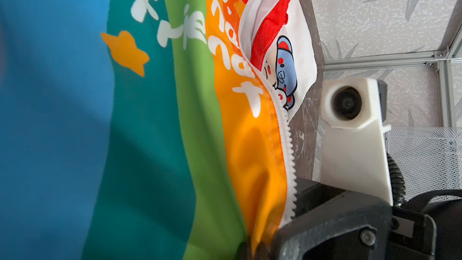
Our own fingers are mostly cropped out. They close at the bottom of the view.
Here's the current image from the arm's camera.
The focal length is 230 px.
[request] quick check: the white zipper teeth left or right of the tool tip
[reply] right
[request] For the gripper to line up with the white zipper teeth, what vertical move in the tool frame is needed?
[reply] Shift 28mm up to line up.
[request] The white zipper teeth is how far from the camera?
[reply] I'd estimate 130mm.
